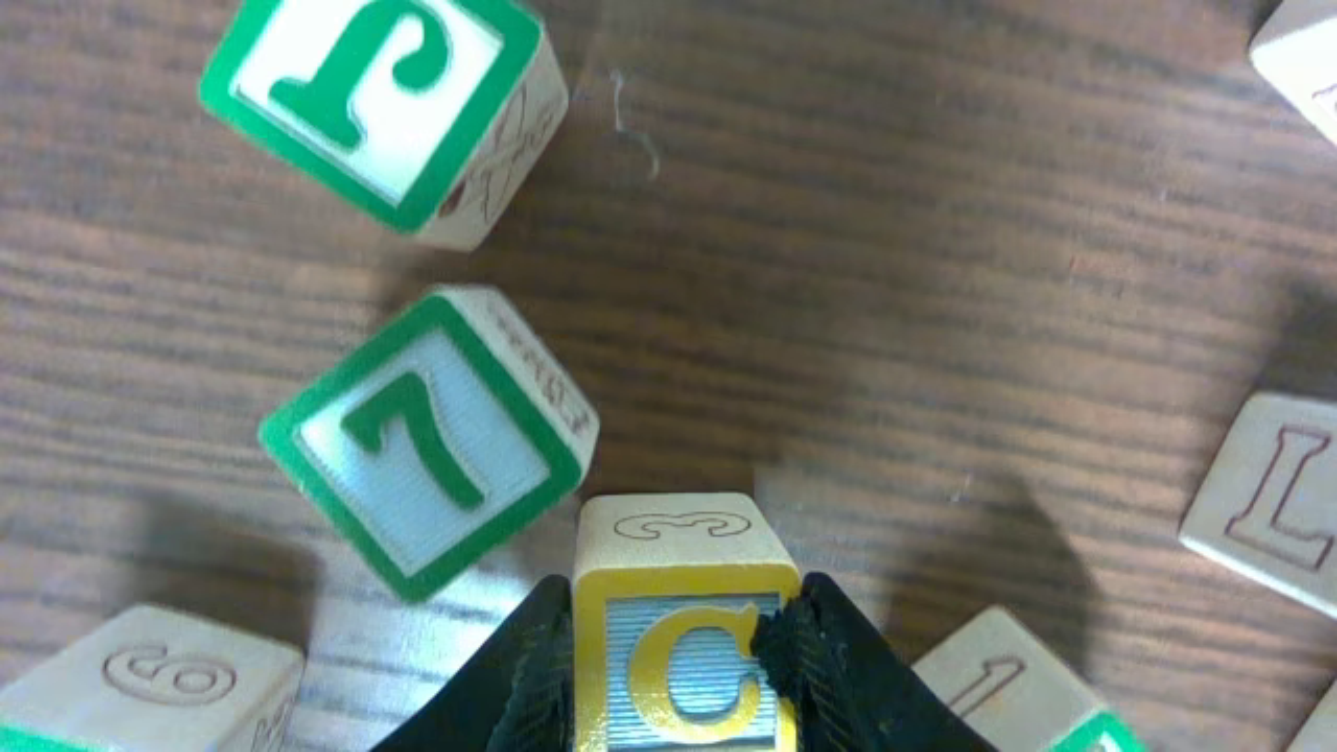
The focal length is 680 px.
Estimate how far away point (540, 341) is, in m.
0.111
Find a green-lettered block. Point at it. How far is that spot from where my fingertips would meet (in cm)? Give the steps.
Where the fingertips would meet: pixel (666, 616), depth ~ 9.5 cm
Green-lettered block: pixel (433, 441), depth ~ 8.2 cm
Ahead = object depth - fingertip depth = 8.2 - 9.5 = -1.3 cm
Right of the fingertips ~ -2.8 cm
Down from the fingertips ~ -2.6 cm
Total distance = sqrt(ahead**2 + right**2 + down**2) = sqrt((-1.3)**2 + (-2.8)**2 + (-2.6)**2) = 4.0 cm
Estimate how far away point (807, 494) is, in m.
0.118
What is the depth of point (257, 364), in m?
0.110
